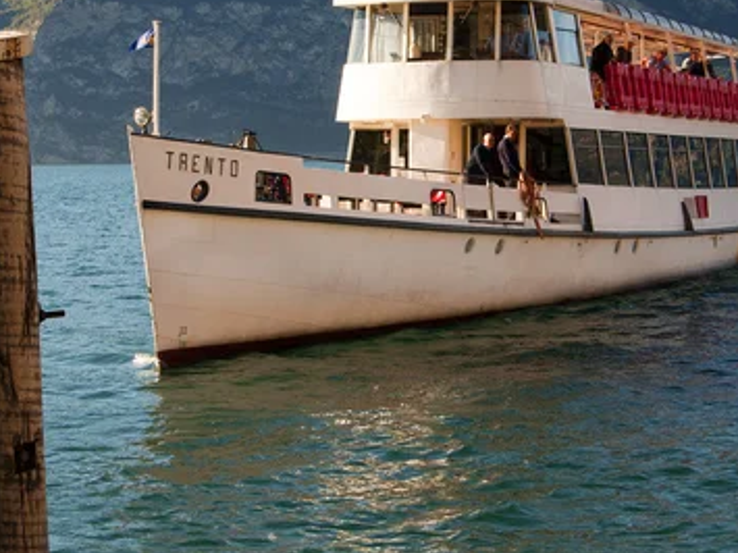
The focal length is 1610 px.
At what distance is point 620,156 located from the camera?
24890 mm

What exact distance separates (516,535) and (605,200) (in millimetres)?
13111

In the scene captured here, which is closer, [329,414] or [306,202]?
[329,414]

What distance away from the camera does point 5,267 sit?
5.54 m

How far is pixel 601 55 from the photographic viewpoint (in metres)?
25.0

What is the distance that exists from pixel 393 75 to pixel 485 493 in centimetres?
1135

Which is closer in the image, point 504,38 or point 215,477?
point 215,477

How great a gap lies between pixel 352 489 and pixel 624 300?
12.4m

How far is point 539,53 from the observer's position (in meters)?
23.1

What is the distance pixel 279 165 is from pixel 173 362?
2585 millimetres

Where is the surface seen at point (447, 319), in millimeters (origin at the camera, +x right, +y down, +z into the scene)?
(1029, 555, 20970)

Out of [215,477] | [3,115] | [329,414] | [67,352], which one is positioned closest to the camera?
[3,115]

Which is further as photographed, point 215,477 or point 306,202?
point 306,202

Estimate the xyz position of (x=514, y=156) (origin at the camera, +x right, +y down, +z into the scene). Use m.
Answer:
(1.99, -1.63, 21.95)

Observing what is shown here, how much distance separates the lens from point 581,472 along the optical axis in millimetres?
13344

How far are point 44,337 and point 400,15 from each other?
7280 millimetres

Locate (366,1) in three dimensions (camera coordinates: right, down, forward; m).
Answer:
(-0.03, -3.97, 23.09)

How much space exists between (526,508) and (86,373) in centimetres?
934

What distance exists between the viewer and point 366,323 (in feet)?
65.6

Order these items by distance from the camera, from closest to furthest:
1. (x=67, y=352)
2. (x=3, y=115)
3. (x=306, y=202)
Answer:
(x=3, y=115), (x=306, y=202), (x=67, y=352)

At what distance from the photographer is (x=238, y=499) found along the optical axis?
498 inches

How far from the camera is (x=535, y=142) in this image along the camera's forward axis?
23566mm

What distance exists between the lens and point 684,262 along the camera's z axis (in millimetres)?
27129
